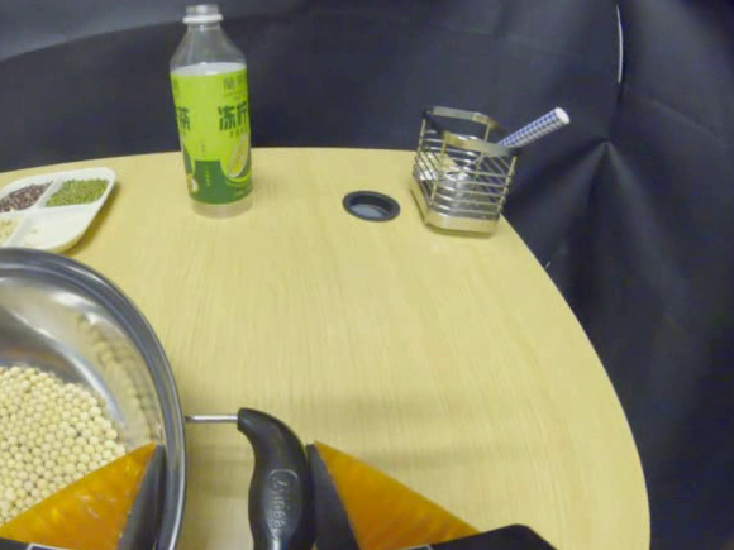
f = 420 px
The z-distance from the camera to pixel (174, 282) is 27 centimetres.
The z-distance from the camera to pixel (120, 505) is 8 centimetres.
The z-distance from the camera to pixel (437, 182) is 36 centimetres.
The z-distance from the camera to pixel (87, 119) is 47 centimetres.
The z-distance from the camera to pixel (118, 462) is 10 centimetres.
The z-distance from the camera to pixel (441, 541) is 8 centimetres.
